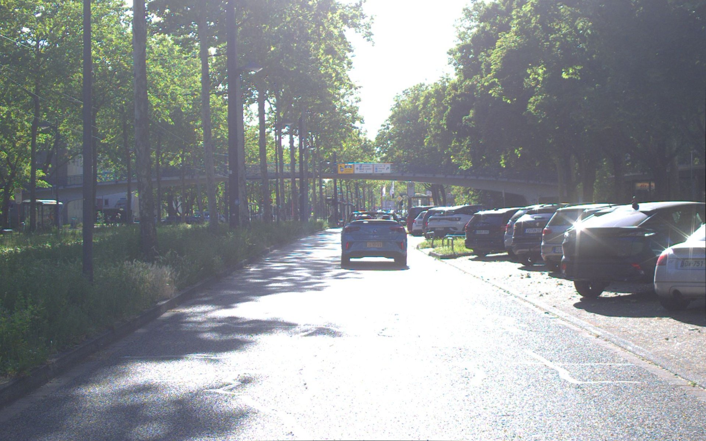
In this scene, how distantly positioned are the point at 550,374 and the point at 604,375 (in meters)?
0.50

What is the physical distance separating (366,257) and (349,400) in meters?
22.8

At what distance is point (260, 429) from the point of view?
28.9 feet

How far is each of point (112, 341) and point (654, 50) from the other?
20856 millimetres

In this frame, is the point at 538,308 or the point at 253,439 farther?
the point at 538,308

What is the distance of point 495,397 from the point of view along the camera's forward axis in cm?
1042

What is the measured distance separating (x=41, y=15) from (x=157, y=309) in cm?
3735

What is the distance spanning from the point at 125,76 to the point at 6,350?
63658 mm

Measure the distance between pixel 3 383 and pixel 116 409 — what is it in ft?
2.86

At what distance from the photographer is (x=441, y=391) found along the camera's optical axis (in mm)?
10657

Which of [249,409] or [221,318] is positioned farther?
[221,318]

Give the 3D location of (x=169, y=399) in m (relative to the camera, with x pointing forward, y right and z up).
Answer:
(10.33, -1.48, -1.50)

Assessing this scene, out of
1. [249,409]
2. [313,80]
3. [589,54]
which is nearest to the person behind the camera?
[249,409]

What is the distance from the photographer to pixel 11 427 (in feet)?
29.2

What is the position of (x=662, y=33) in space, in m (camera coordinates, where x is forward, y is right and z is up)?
(31.01, 7.68, 4.46)

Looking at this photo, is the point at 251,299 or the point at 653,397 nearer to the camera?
the point at 653,397

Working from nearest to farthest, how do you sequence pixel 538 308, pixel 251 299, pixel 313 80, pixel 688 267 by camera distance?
pixel 688 267 < pixel 538 308 < pixel 251 299 < pixel 313 80

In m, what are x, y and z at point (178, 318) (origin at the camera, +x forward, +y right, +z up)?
(17.79, -2.43, -1.43)

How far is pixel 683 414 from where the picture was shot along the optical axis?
957 cm

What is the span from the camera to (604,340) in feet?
49.1

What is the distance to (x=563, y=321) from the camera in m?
17.6

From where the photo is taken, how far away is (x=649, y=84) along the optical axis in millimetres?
30883

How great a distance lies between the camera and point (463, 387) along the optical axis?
10916 mm
